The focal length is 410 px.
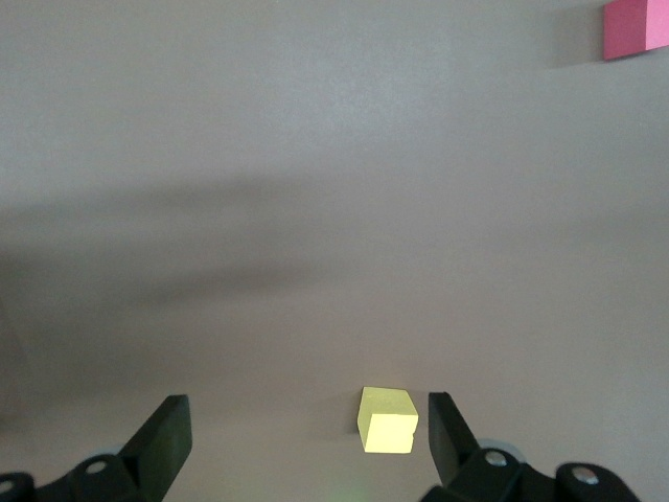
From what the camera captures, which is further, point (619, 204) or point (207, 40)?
point (619, 204)

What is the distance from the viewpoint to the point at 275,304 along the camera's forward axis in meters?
0.509

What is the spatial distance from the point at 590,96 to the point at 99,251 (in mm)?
608

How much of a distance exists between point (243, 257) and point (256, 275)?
0.090ft

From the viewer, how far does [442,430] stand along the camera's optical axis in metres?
0.128

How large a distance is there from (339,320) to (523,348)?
26.8 cm

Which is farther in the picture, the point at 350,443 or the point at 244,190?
the point at 350,443

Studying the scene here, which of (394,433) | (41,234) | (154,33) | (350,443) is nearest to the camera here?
(154,33)

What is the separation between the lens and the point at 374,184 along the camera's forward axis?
1.579ft

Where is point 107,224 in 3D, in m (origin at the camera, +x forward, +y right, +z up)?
(0.460, -0.263, 0.032)

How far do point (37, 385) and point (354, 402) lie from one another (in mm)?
408

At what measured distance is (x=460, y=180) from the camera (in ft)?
1.611

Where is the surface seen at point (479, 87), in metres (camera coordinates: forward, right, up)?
(0.463, 0.164, 0.190)

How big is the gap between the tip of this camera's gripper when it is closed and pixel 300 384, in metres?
0.401

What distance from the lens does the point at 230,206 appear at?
0.470 metres

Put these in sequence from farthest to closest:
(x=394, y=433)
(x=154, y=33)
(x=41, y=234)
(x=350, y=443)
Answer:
(x=350, y=443) → (x=394, y=433) → (x=41, y=234) → (x=154, y=33)

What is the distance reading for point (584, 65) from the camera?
1.537 feet

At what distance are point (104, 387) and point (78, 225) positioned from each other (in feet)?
0.696

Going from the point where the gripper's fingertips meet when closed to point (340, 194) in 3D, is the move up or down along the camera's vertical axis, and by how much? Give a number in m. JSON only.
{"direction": "up", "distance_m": 0.129}

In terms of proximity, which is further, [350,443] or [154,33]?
[350,443]

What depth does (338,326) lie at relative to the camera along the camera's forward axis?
20.75 inches

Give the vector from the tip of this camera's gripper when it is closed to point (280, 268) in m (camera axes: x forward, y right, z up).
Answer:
(0.333, -0.058, 0.041)

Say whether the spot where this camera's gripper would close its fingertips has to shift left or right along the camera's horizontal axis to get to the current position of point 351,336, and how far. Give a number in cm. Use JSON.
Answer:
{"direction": "right", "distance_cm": 3.0}

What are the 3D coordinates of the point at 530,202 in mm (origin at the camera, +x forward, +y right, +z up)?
(508, 245, 64)

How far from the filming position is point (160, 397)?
527 millimetres

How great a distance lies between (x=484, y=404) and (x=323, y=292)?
0.299 metres

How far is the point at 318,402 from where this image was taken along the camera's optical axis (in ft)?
1.824
